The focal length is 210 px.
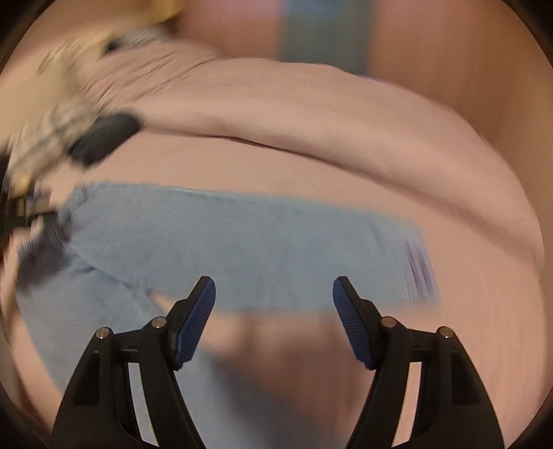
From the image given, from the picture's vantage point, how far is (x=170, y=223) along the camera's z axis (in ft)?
0.848

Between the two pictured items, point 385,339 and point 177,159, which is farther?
point 177,159

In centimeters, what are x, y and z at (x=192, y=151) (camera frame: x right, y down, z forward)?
(-17.3, -14.8, 39.1)

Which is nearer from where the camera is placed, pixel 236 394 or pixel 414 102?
pixel 236 394

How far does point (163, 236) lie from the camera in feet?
0.801

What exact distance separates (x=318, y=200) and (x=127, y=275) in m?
0.263

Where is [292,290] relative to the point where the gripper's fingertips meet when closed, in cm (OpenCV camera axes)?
(1.3, 2.6, 6.6)

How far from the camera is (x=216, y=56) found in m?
0.884

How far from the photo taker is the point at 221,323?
0.569 feet

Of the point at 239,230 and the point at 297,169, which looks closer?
the point at 239,230

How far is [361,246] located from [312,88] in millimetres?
490

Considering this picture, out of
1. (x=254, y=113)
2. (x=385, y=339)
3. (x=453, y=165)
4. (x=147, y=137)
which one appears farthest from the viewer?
(x=147, y=137)

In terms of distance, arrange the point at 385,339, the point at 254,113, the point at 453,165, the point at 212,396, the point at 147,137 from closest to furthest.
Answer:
1. the point at 385,339
2. the point at 212,396
3. the point at 453,165
4. the point at 254,113
5. the point at 147,137

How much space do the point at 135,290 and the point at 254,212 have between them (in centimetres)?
17.5

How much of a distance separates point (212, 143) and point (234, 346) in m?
0.373

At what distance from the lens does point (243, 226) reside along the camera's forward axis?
25.5 cm

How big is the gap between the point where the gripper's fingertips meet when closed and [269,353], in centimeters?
7.8

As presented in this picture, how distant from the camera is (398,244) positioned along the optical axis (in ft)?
0.749

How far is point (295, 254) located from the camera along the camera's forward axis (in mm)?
226

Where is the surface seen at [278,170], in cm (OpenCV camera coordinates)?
(0.2, -8.7, 33.2)

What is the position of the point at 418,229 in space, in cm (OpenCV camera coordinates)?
(19.1, 0.7, 24.3)

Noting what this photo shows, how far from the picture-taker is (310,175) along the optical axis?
321mm

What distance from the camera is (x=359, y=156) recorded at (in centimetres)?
26.5

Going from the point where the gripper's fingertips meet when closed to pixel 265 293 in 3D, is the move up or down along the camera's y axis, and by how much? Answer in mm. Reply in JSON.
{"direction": "down", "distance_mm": 29}

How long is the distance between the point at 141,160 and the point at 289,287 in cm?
41.7

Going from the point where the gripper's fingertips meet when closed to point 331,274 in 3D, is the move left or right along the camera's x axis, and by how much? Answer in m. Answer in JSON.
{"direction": "right", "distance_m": 0.054}

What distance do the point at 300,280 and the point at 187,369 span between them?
137 mm
